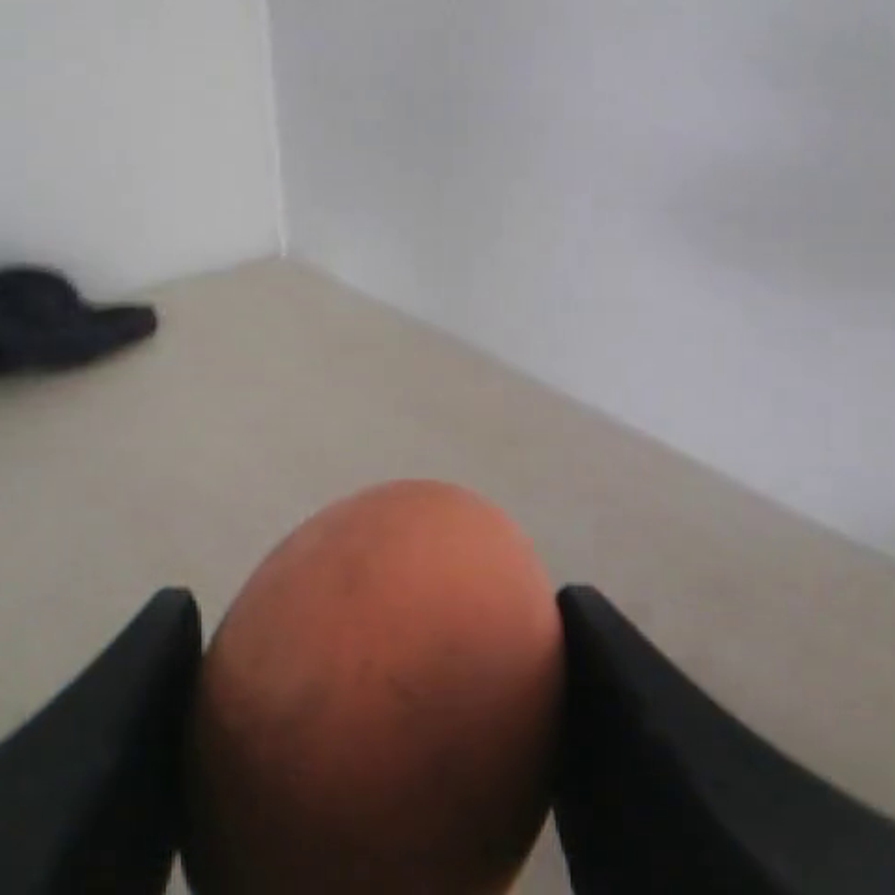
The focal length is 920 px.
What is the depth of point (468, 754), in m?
0.088
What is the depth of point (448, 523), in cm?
10.4
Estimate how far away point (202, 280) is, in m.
0.828
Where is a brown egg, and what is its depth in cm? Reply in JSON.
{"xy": [373, 737], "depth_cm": 8.6}
